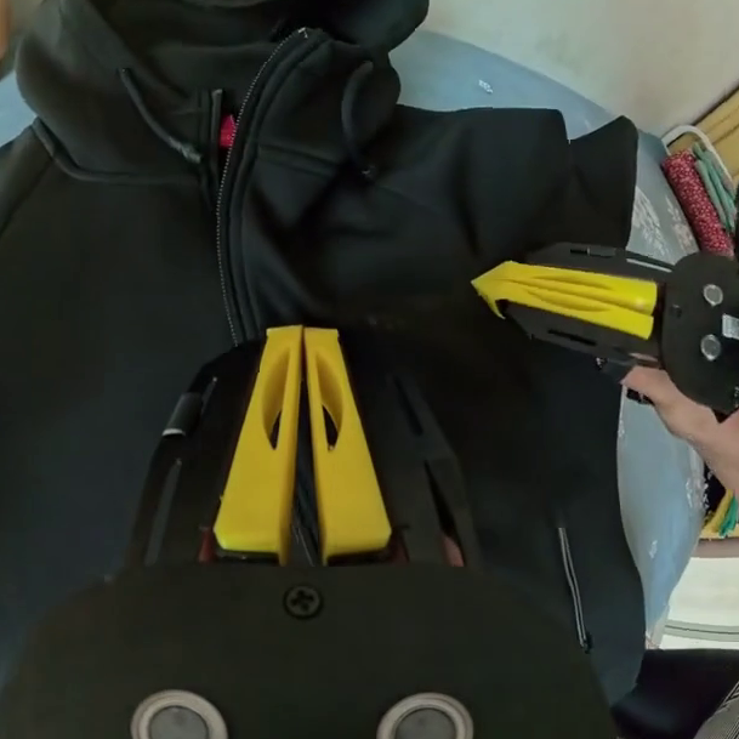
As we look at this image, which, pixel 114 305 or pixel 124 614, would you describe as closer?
pixel 124 614

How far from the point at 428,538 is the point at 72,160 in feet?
0.81

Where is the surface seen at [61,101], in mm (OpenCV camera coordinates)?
(-176, -161, 106)

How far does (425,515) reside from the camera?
0.07 metres

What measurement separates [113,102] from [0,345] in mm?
156

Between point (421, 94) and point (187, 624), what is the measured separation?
0.39 metres

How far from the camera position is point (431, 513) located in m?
0.07

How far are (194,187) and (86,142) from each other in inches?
3.03

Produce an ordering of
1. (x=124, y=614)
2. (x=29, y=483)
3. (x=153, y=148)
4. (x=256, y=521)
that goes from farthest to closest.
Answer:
(x=153, y=148)
(x=29, y=483)
(x=256, y=521)
(x=124, y=614)

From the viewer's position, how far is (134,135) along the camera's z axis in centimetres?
13.4

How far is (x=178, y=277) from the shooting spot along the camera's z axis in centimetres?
14.4

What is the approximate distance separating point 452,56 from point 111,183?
0.43 meters

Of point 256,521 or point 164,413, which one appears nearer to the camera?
point 256,521

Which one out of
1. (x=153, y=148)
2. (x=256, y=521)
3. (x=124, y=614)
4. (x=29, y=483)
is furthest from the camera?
(x=153, y=148)

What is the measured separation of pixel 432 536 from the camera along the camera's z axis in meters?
0.07

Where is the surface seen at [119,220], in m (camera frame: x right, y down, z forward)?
(-0.126, -0.077, 0.135)

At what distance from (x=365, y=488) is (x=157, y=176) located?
7.31 inches

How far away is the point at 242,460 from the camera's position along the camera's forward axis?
75mm

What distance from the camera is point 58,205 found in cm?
12.1

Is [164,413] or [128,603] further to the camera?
[164,413]

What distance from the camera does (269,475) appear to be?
2.92 inches

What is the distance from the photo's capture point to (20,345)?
0.11m

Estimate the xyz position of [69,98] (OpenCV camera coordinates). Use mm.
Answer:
(-170, -162, 109)
